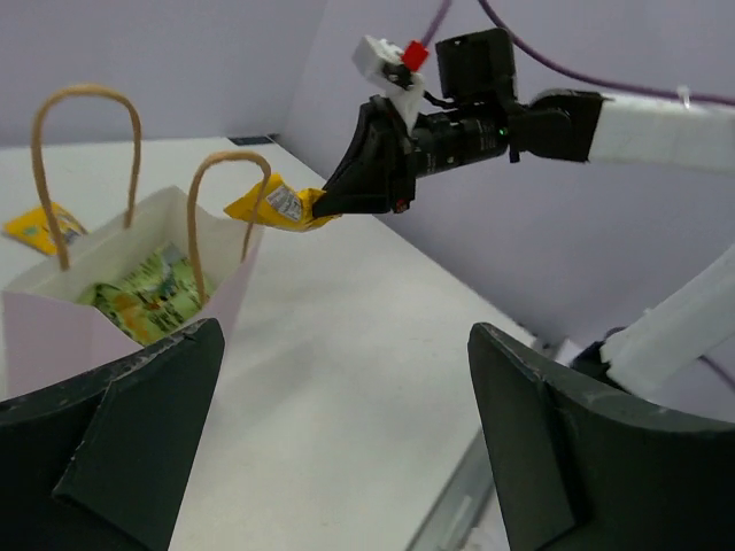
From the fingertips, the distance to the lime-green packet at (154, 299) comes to 221 millimetres.
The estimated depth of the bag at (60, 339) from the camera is 225 millimetres.
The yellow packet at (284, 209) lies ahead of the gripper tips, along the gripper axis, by 247 millimetres.
